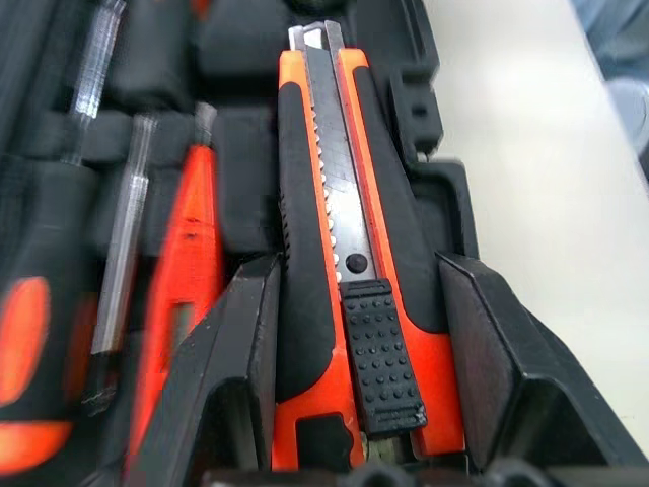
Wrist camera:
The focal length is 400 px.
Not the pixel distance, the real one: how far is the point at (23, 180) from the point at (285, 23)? From the point at (23, 180) to the point at (285, 23) it is 10.2 cm.
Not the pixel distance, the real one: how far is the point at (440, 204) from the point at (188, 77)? From the point at (440, 204) to the point at (188, 77) it is 9.8 cm.
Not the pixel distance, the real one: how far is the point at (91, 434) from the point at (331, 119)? From the point at (91, 434) to the point at (331, 119) it is 11.1 cm.
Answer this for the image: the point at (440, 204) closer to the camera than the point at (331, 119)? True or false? true
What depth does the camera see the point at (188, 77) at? Seen from the camera, the point at (188, 77) lies at a depth of 14.0 cm.
